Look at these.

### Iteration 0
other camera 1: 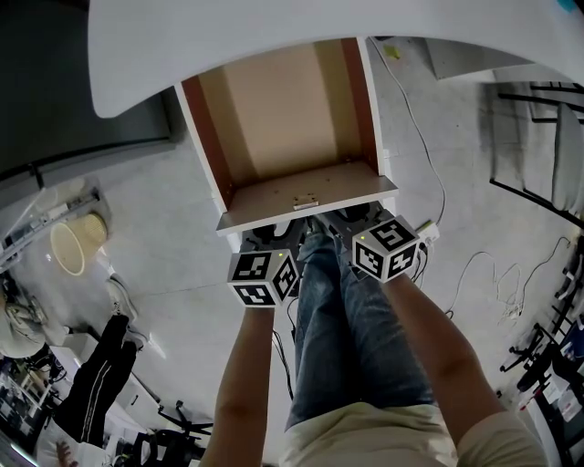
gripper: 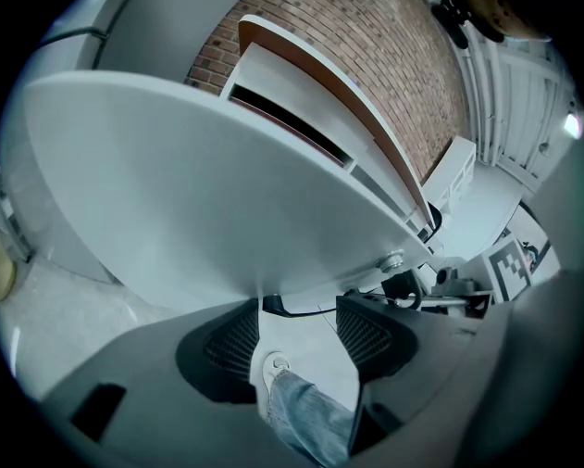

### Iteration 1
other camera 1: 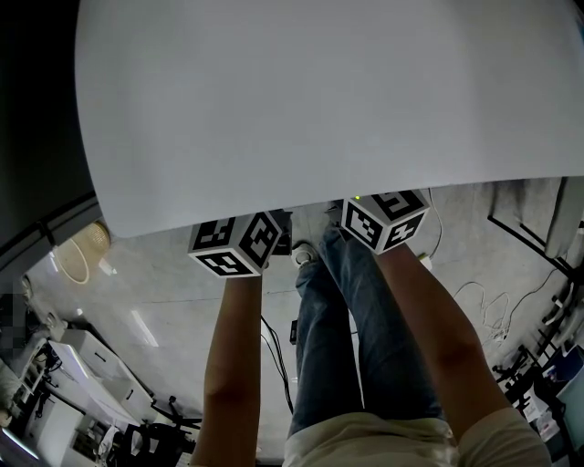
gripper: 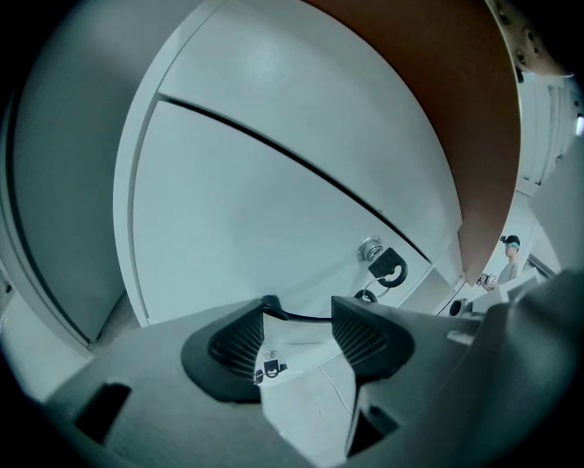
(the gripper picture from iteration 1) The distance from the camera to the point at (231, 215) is 8.2 centimeters.
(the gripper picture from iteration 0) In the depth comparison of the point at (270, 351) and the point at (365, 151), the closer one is the point at (365, 151).
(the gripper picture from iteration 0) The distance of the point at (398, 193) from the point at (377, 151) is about 23.4 centimeters.
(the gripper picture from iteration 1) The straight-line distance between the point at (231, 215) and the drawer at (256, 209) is 1.5 centimeters.
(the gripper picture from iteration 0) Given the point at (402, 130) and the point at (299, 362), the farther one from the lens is the point at (402, 130).
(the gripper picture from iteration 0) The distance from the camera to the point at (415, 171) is 107.0 centimeters.
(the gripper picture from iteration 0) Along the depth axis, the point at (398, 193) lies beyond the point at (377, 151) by 13.7 centimeters.
